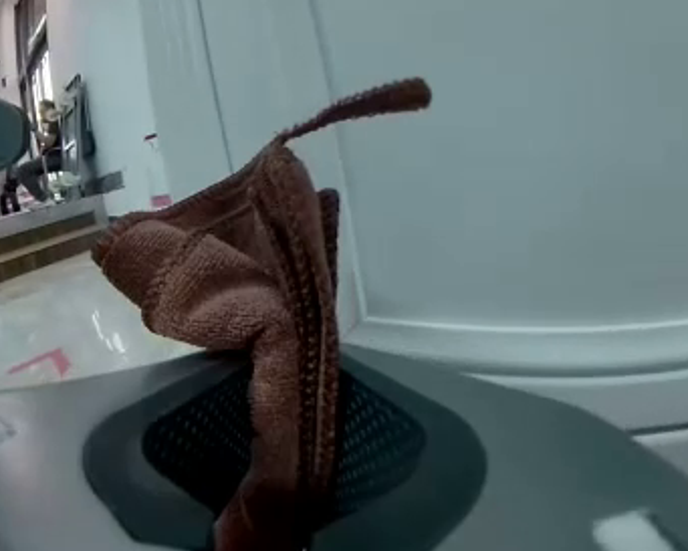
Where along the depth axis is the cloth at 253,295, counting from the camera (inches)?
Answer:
3.5 inches
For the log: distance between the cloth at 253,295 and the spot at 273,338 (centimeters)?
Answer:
1.4 centimeters
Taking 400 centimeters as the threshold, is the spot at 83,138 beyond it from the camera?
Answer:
No
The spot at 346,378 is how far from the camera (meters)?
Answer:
0.090 meters
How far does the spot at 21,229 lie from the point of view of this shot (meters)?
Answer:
1.364 meters
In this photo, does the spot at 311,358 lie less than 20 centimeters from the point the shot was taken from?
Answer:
Yes
